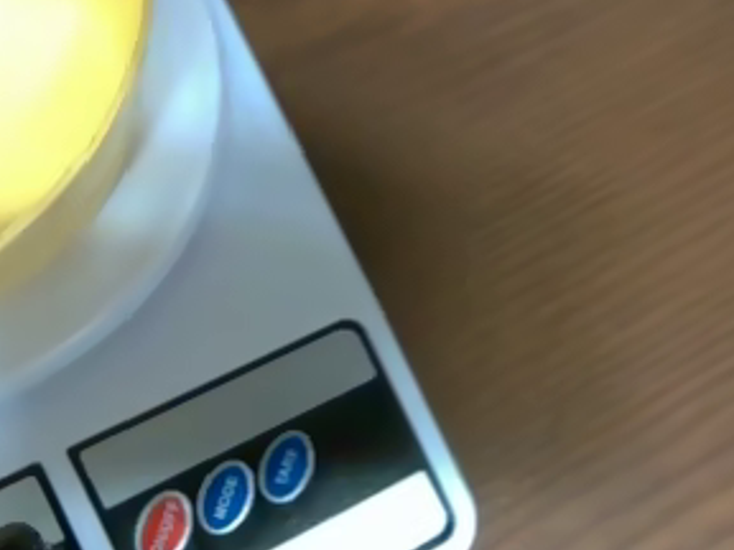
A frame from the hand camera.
Operator: Point 49,143 is how far from the camera? I need it in centimetres. Use a full sentence.
Robot: The depth at point 49,143 is 17.4cm.
Operator: Find the depth of point 123,403. I need it in centimetres. Use a full sentence.
Robot: From the viewpoint of this photo, point 123,403 is 18.4cm away.
Operator: does point 281,451 sit closer to the lens than point 393,44 does
Robot: Yes.
Operator: What's the depth to point 131,159? I need it in centimetres. Use a full sentence.
Robot: Looking through the camera, point 131,159 is about 18.0cm away.
Operator: Let me know the depth of point 1,500. I need it in centimetres. Use a full sentence.
Robot: Point 1,500 has a depth from the camera of 17.8cm.
Operator: Calculate the distance from point 154,202 to point 281,451. I need it in centimetres. Use a full sentence.
Robot: The estimated distance from point 281,451 to point 154,202 is 6.0cm.
Operator: Give the depth of point 154,202 relative to the camera. I need it in centimetres. Use a full sentence.
Robot: Point 154,202 appears at a camera distance of 18.1cm.
Operator: Point 49,143 is how far from point 393,44? I need it in centimetres. Use a full sentence.
Robot: Point 393,44 and point 49,143 are 10.1cm apart.
